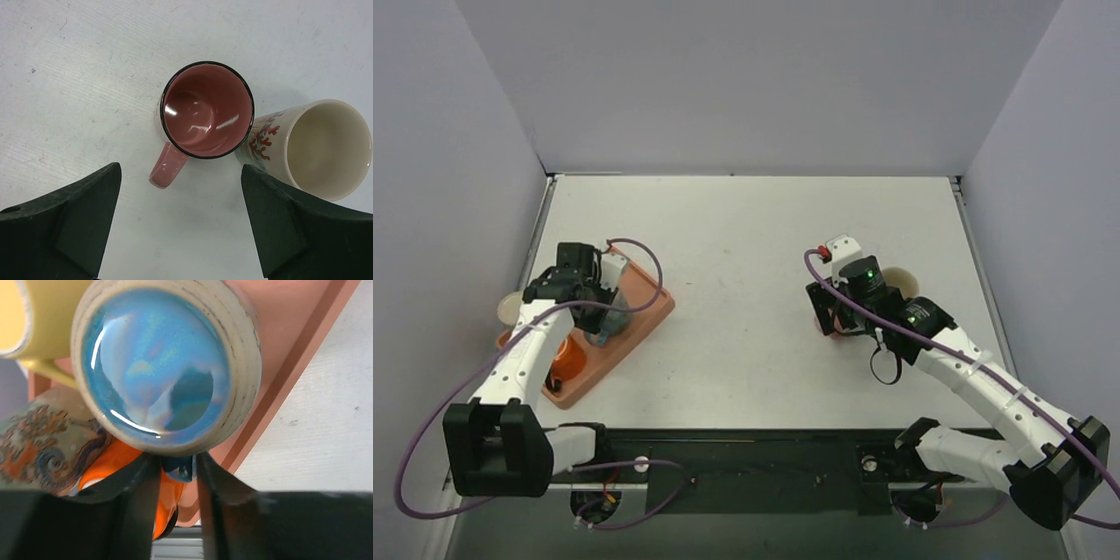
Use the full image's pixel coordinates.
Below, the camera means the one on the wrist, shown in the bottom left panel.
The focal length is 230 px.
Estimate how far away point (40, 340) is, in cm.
11.8
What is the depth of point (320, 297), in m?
0.157
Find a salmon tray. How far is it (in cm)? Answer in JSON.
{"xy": [291, 367], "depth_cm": 16.8}
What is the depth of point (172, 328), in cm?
8.7
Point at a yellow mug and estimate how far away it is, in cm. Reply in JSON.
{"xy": [29, 321], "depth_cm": 11.2}
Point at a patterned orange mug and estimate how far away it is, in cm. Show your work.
Position in the image: (47, 449)
Edges: (18, 412), (75, 484)
Size in the image = √((75 − 18)² + (484 − 412)²) = 92 px
Actual size ≈ 7.2 cm
Distance = focal length × actual size ÷ size in the image = 230 × 7.2 ÷ 92 = 18.0 cm
